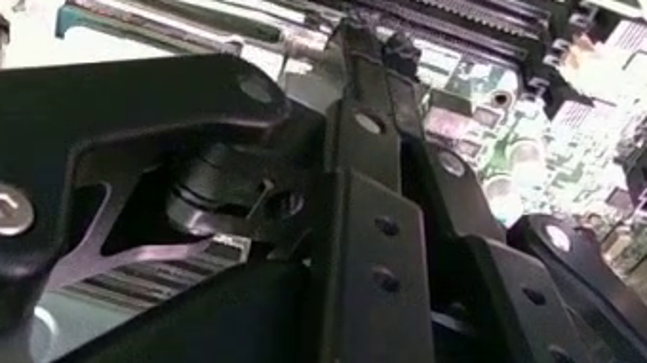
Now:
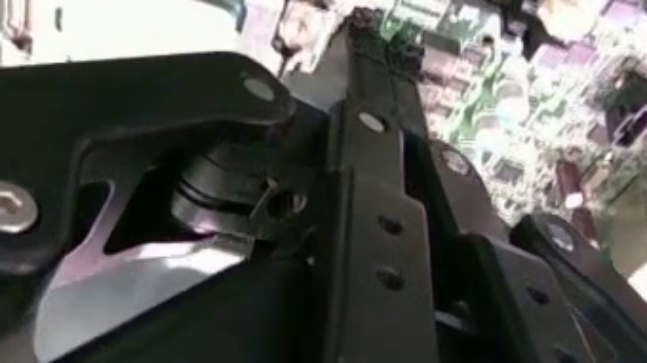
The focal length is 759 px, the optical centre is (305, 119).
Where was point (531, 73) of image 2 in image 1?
[547, 133]
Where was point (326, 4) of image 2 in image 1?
hidden
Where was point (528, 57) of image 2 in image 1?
[549, 114]
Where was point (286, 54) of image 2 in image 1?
hidden
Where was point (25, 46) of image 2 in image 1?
out of view
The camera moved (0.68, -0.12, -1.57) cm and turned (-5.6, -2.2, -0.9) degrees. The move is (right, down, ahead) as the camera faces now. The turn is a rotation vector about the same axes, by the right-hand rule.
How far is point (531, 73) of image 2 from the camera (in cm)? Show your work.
Match in image 1: (547, 133)
Lens distortion: small
Corrected for the turn = (547, 133) rotated by (5.6, 2.2, 0.9) degrees = (581, 62)
Shift in x = 581 - 531 = 50 px
Pixels from centre = 581 - 305 = 276 px
Depth = (focal length * move right - pixels from centre * move ahead) / shift = (759 * 0.68 - 276 * (-1.57)) / 50 = (516.12 - (-433.32)) / 50 = 949.44 / 50 = 19.0 cm
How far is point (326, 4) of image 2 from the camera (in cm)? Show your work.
Match in image 1: hidden, so can't triangulate
Depth by eye ~ 18.4 cm
